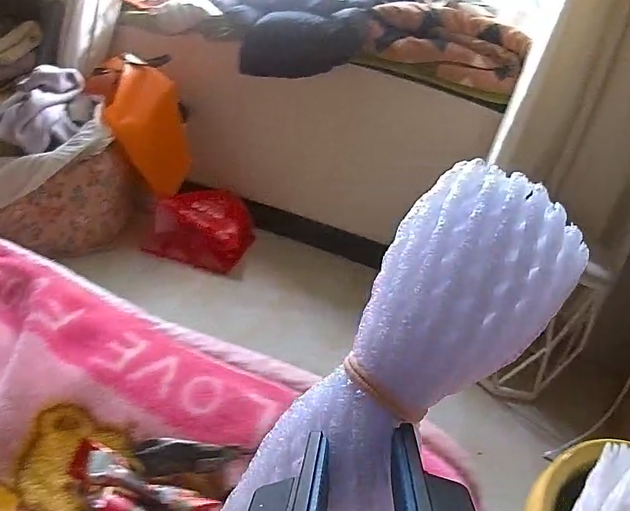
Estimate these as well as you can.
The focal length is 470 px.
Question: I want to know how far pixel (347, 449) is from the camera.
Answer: About 4.3 inches.

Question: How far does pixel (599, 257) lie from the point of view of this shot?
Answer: About 42.0 inches.

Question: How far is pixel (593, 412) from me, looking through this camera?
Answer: About 46.5 inches.

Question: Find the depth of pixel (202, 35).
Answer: About 58.0 inches.

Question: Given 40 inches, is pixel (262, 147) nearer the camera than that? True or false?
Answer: False.

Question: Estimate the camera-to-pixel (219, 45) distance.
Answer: About 57.9 inches.

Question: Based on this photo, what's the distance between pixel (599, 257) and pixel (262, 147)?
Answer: About 43.2 inches.

